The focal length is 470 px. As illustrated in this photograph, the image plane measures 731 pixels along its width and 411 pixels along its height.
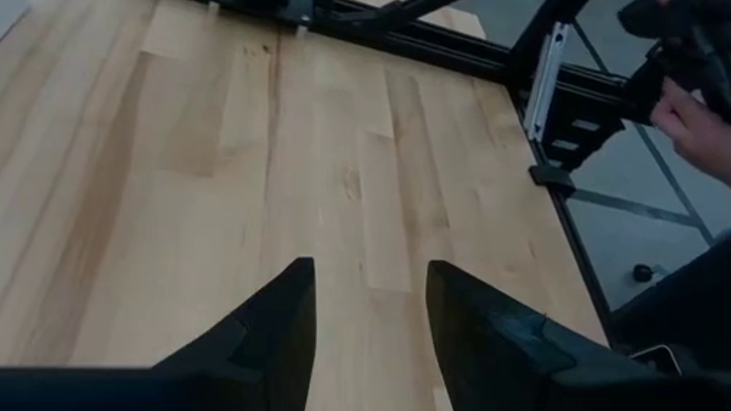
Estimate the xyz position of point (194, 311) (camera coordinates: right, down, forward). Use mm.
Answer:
(-122, 76, 324)

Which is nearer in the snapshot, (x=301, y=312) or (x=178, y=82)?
(x=301, y=312)

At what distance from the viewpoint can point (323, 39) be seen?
1.924 feet

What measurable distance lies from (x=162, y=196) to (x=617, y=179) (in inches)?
95.62

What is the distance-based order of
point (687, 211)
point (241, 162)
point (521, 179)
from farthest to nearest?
point (687, 211) > point (521, 179) > point (241, 162)

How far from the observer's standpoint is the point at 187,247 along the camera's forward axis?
350 millimetres

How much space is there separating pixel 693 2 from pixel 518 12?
3.01 metres

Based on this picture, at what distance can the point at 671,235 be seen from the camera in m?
2.22

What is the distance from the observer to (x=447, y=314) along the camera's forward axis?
0.309 feet

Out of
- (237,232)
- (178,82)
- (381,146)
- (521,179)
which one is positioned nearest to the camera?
(237,232)

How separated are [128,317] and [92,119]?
7.40 inches

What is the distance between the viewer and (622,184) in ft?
7.67

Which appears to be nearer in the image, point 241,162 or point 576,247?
point 241,162

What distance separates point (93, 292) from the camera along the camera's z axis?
0.30m

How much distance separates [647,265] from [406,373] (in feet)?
6.41

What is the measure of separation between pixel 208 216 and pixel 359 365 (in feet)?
0.55

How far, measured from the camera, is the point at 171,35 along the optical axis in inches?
19.27

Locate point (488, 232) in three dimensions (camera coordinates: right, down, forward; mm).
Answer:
(124, 28, 483)

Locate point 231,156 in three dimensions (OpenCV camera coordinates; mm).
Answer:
(-123, -45, 420)

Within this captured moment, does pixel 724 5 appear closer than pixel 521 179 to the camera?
Yes

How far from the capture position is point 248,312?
0.245 ft

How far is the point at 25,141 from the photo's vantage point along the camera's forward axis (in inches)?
13.85

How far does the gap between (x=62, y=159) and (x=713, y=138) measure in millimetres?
587
